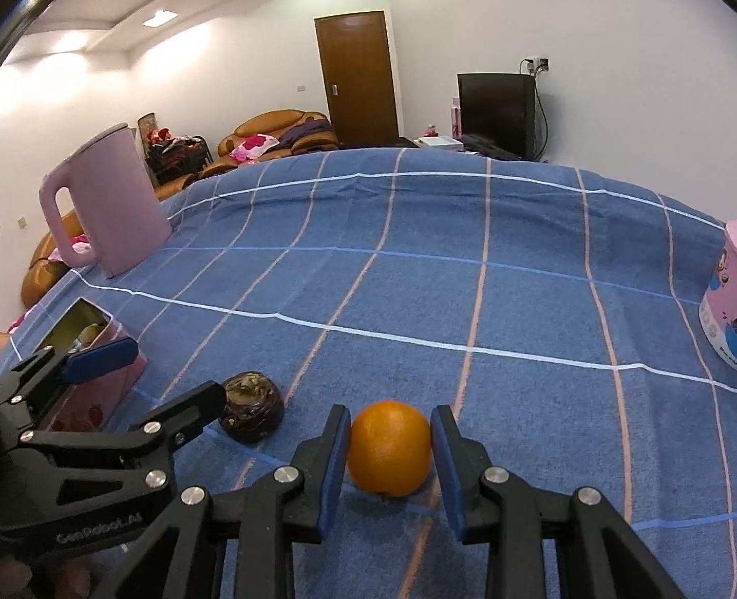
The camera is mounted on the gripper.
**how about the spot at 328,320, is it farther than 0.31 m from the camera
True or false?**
false

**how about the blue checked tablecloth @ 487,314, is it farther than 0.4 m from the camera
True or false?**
false

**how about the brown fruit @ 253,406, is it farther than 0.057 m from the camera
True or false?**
true

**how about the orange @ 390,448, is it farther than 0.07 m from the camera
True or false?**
true

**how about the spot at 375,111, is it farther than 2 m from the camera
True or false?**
true

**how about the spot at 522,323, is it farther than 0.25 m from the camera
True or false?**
false

